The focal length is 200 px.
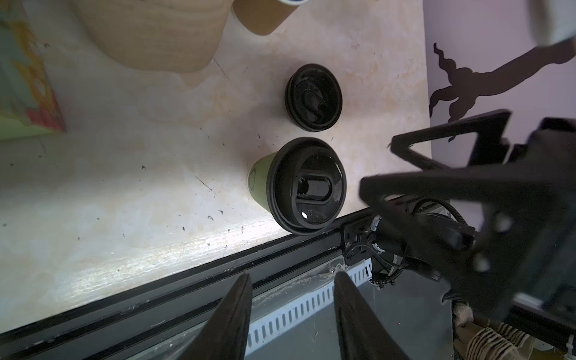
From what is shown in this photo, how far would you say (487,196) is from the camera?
0.084 m

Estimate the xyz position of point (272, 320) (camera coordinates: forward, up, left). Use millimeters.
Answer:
(299, -205, 27)

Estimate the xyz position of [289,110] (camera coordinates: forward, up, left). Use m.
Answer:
(0.290, 0.084, 0.001)

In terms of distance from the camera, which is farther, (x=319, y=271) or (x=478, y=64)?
(x=478, y=64)

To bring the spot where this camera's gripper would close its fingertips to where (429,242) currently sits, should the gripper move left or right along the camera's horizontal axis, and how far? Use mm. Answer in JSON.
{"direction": "right", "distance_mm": 75}

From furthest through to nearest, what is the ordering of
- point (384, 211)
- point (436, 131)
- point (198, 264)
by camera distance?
point (198, 264) → point (436, 131) → point (384, 211)

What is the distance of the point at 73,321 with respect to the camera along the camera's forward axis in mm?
194

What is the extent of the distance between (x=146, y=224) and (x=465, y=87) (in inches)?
28.91

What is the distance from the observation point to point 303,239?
13.03 inches

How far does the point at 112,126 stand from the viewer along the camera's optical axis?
8.11 inches

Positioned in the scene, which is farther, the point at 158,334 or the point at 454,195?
the point at 158,334

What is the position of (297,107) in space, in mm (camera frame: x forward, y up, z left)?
(283, 85, -10)

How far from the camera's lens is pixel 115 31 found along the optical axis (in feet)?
0.443

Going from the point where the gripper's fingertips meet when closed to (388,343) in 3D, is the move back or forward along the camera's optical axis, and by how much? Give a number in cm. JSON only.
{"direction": "back", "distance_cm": 3.6}

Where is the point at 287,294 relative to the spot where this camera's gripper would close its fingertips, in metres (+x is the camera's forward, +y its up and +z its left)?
(0.215, -0.125, 0.004)

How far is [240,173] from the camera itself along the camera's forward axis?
0.900 ft

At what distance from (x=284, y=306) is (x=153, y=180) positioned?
0.249 m

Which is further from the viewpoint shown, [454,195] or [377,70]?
[377,70]

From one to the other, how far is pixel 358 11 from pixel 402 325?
25.18 inches

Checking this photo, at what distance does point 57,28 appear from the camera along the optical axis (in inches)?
7.29

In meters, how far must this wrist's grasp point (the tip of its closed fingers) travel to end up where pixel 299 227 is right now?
0.094

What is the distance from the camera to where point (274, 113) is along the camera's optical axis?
300 mm

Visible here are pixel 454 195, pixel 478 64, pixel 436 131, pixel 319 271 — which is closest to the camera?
pixel 454 195

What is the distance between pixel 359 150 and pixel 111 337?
1.383ft

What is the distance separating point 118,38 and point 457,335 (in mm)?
923

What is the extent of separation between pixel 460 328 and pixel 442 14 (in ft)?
2.716

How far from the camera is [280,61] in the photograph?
0.996 ft
